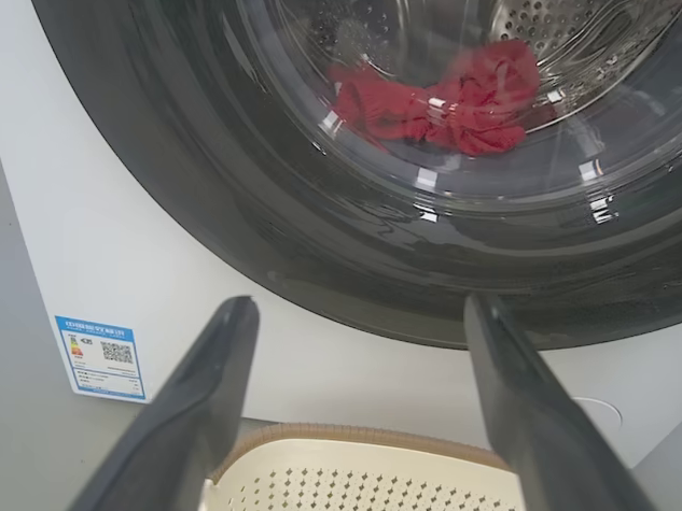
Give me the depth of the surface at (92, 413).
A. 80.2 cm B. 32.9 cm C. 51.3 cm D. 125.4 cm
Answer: C. 51.3 cm
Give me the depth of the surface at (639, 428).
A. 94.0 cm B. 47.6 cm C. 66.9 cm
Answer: B. 47.6 cm
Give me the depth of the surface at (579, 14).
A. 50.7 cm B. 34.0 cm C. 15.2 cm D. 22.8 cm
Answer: B. 34.0 cm
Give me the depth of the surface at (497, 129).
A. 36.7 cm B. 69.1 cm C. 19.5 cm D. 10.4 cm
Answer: A. 36.7 cm
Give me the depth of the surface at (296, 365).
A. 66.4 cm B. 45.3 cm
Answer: B. 45.3 cm
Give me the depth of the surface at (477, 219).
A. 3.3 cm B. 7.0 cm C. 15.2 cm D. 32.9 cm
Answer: D. 32.9 cm
